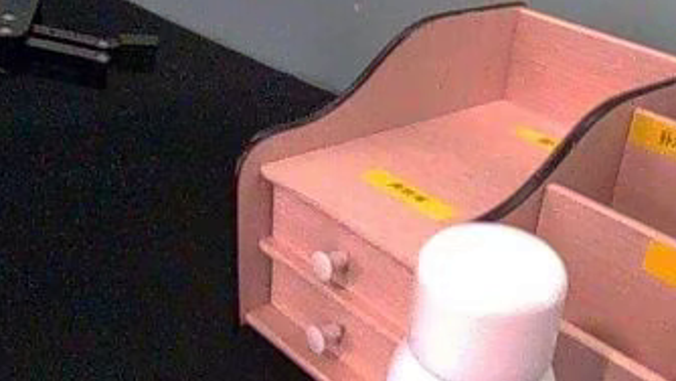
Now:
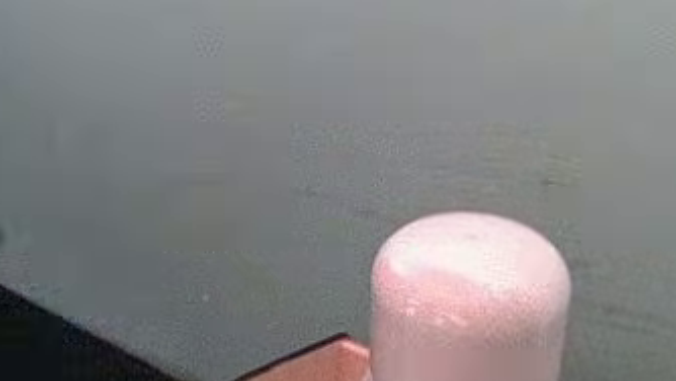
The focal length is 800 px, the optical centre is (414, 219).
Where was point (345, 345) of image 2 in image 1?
[522, 11]
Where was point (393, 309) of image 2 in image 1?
moved
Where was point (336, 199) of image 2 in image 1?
out of view
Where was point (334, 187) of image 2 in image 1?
out of view
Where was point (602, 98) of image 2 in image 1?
out of view
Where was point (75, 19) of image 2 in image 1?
out of view
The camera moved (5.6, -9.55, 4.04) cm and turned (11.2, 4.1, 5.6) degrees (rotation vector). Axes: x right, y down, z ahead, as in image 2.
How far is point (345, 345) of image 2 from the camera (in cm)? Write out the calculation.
In image 1: (522, 11)
Lens distortion: small
Corrected for the turn = (522, 11) rotated by (-11.2, -4.1, -5.6) degrees = (449, 166)
Disparity in y = 166 - 345 = -179 px
Pixels from centre = 166 - 219 = -53 px
Depth = (focal length × move down - pixels from centre × move ahead) / disparity = (800 × (-9.55) - (-53) × 4.04) / (-179) = (-7640 - (-214.12)) / (-179) = -7425.88 / (-179) = 41.5 cm
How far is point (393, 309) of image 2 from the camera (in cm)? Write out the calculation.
In image 1: it moved, so can't triangulate
Depth ≈ 12.5 cm
